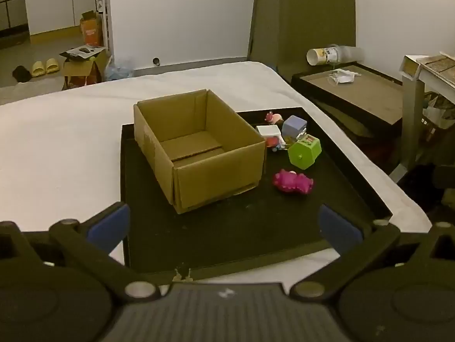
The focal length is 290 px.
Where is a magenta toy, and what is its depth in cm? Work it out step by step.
Position in the image: (286, 181)
Opposite edges: (273, 178), (312, 186)
Size in the image = √((312 − 273)² + (186 − 178)²) = 40 px
Real size ≈ 7.0 cm
Depth = focal length × real size / size in the image = 290 × 7.0 / 40 = 50.8 cm
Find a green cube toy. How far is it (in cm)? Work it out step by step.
Position in the image: (303, 152)
Opposite edges: (291, 163), (319, 140)
Size in the image = √((319 − 291)² + (163 − 140)²) = 36 px
Real size ≈ 7.1 cm
Depth = focal length × real size / size in the image = 290 × 7.1 / 36 = 57.2 cm
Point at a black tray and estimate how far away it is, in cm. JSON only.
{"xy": [262, 226], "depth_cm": 44.6}
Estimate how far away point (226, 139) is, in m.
0.558
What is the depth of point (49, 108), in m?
0.669
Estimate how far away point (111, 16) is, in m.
1.535
